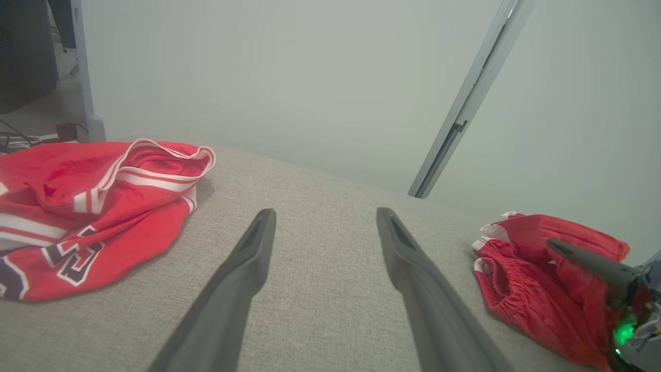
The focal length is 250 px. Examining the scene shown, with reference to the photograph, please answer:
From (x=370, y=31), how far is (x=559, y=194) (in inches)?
30.00

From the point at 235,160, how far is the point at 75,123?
103.7 cm

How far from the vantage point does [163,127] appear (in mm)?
703

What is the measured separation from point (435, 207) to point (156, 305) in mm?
441

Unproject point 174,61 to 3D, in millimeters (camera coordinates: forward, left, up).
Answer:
(619, 391, 343)

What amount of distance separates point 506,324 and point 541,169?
27.34 inches

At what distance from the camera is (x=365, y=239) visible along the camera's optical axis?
0.316 m

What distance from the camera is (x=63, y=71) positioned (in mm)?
1438

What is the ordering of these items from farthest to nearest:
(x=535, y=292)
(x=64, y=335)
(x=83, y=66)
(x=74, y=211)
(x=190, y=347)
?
1. (x=83, y=66)
2. (x=535, y=292)
3. (x=74, y=211)
4. (x=64, y=335)
5. (x=190, y=347)

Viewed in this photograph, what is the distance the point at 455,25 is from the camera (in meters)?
0.579

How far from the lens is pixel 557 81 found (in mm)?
625

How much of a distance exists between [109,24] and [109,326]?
2.465 feet

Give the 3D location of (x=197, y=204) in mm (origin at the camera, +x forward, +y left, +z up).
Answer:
(294, 155, -7)

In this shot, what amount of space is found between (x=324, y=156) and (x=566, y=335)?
623 mm

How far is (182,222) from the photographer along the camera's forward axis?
0.815 feet

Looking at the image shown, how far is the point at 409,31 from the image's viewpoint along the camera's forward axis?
23.07 inches

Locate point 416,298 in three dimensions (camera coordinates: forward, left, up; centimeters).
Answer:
(6.8, -2.3, -2.7)

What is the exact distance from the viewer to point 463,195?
0.807m

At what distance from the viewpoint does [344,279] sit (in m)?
0.255

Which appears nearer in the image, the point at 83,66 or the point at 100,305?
the point at 100,305

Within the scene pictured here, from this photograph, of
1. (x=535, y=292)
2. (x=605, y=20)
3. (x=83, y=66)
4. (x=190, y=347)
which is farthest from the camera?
(x=83, y=66)

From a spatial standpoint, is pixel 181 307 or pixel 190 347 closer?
pixel 190 347

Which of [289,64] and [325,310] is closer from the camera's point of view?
[325,310]
